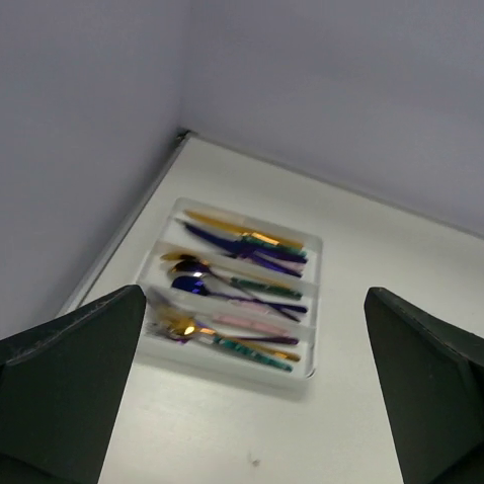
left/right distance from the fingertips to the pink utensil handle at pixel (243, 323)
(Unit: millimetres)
My estimate is 33 millimetres left.

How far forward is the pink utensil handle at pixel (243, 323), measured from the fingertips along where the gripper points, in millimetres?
197 millimetres more.

